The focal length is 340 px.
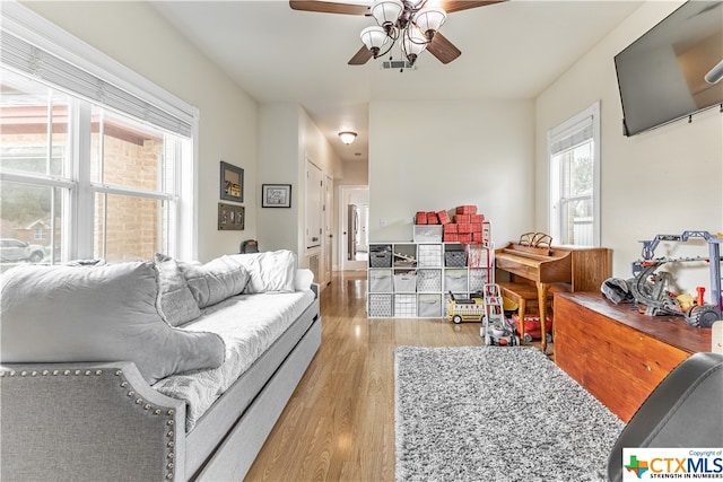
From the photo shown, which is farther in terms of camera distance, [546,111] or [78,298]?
[546,111]

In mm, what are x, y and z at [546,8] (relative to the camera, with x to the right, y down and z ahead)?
(1408, -1774, 2592)

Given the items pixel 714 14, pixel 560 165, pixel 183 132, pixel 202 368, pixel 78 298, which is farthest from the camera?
pixel 560 165

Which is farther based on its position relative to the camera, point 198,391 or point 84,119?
point 84,119

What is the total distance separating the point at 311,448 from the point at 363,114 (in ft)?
14.6

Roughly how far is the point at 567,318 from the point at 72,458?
9.38ft

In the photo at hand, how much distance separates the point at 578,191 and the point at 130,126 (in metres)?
4.17

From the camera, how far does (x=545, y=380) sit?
7.95 ft

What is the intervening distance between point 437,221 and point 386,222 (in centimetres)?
66

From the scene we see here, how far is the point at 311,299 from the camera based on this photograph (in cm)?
311

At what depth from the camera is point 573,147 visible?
357 cm

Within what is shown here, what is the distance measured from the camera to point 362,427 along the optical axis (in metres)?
1.90

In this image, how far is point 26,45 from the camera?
170 centimetres

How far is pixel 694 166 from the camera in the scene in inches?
84.8

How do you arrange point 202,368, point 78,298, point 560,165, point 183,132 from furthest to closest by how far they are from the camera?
point 560,165 > point 183,132 > point 202,368 > point 78,298

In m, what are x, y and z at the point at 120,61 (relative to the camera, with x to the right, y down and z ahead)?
(-1.61, -1.20, 2.27)

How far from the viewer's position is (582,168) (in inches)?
139

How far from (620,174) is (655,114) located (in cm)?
59

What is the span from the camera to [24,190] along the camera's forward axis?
181cm

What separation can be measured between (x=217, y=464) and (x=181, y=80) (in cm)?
297

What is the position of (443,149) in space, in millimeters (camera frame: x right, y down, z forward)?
(1074, -1199, 4457)

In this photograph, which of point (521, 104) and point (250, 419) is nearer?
point (250, 419)

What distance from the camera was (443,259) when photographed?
4234 millimetres
